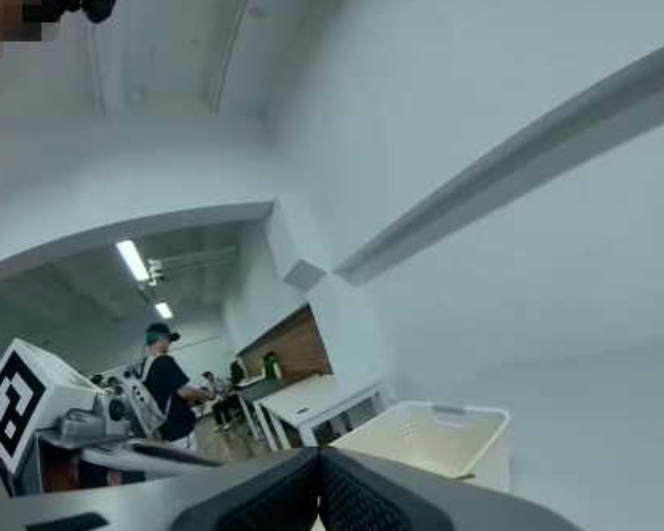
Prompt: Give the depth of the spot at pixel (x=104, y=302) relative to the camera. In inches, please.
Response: 135.8 in.

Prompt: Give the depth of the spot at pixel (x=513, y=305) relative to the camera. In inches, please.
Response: 32.8 in.

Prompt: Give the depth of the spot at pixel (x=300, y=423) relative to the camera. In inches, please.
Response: 36.7 in.

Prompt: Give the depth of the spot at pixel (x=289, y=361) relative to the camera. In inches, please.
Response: 111.3 in.

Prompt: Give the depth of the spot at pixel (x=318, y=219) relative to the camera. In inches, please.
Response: 64.7 in.

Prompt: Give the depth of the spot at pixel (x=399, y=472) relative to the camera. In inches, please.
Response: 2.8 in.

